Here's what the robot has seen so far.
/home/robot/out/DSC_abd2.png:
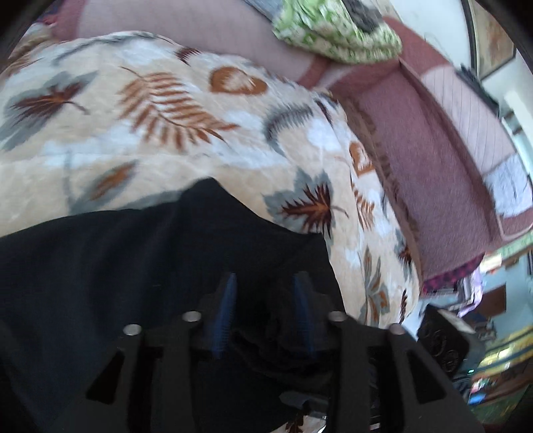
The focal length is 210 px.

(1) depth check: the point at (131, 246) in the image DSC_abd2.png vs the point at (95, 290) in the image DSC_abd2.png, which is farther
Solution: the point at (131, 246) in the image DSC_abd2.png
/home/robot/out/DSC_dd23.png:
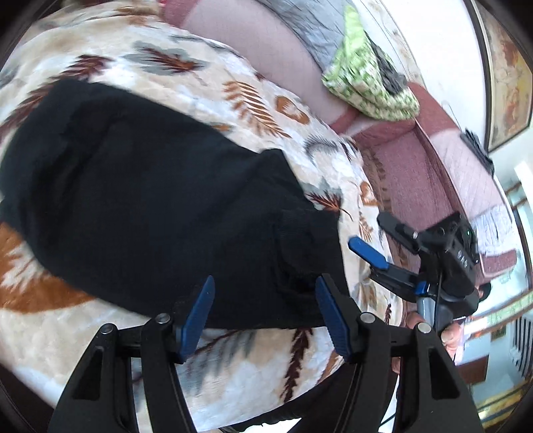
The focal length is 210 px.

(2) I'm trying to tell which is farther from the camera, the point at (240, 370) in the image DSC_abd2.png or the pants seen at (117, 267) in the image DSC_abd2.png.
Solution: the point at (240, 370) in the image DSC_abd2.png
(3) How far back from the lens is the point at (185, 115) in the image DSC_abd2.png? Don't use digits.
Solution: twenty-one centimetres
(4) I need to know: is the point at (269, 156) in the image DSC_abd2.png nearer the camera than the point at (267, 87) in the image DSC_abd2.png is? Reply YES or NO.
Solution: YES
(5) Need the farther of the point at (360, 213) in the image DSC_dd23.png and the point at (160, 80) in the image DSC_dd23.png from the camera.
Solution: the point at (360, 213) in the image DSC_dd23.png
